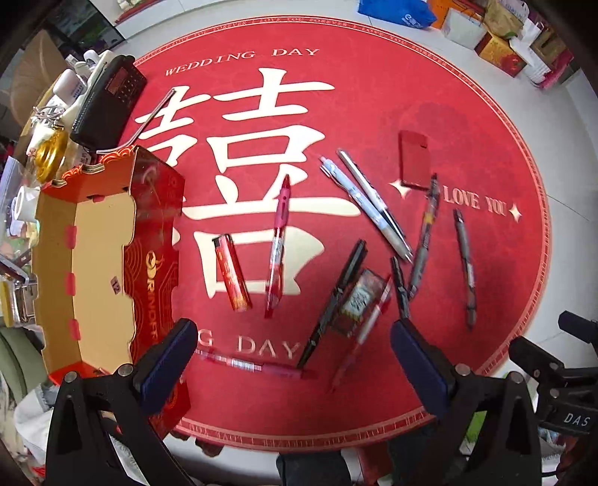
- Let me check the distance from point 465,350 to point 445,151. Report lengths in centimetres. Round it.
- 24 cm
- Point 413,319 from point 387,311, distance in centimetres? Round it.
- 3 cm
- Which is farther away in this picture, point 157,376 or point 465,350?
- point 465,350
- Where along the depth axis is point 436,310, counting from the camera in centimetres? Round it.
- 21 cm
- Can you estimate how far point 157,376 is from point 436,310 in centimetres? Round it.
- 25 cm
